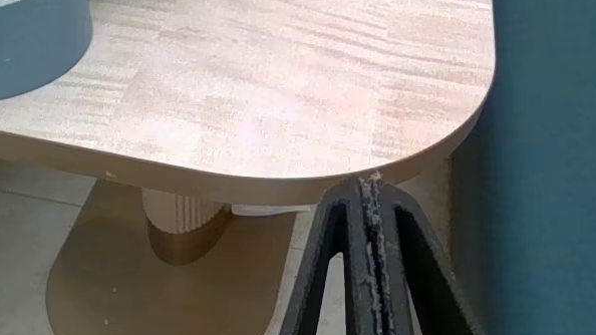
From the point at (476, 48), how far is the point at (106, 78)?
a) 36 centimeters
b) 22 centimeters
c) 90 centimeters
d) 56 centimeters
b

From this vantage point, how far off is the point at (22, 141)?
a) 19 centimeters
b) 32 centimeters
b

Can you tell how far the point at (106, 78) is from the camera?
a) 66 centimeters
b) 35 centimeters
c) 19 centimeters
b

